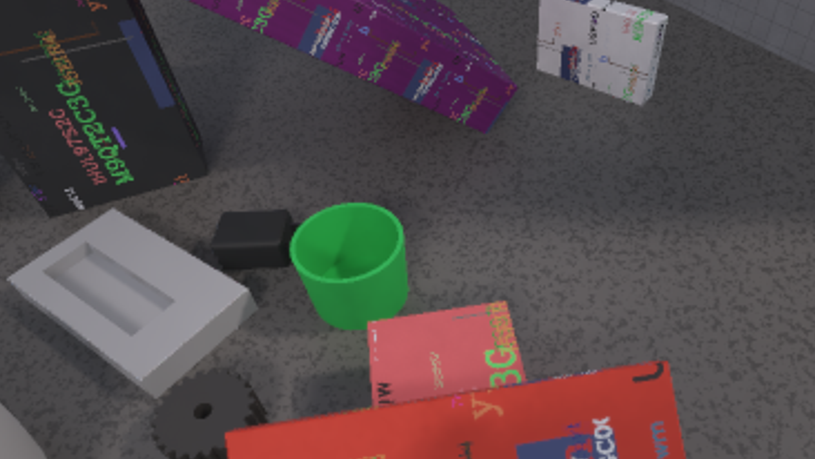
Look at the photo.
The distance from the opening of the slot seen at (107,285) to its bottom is 7 mm.
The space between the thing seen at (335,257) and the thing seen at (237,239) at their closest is 7 mm.
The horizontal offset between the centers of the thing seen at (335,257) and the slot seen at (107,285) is 109 mm.
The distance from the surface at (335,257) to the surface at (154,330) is 80 mm.
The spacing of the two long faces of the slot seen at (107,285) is 22 mm.
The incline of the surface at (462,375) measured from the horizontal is 0°.
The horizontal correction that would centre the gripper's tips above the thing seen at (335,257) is 149 mm.
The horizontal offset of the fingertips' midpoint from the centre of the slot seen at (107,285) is 221 mm.
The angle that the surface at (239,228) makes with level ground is 0°.
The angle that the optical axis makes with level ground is 43°.
